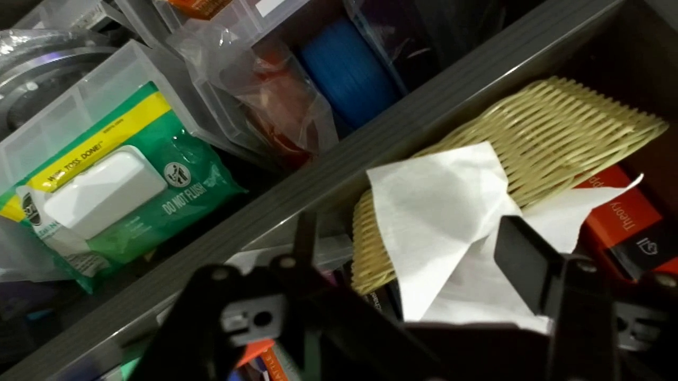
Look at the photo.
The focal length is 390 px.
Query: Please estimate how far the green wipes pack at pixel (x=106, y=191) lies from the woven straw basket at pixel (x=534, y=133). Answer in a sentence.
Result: That's roughly 0.390 m.
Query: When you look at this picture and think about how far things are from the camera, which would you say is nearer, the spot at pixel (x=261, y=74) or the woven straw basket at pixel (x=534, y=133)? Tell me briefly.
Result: The woven straw basket at pixel (x=534, y=133), it seems.
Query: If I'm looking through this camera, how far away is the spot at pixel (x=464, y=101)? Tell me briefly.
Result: Roughly 0.233 m.
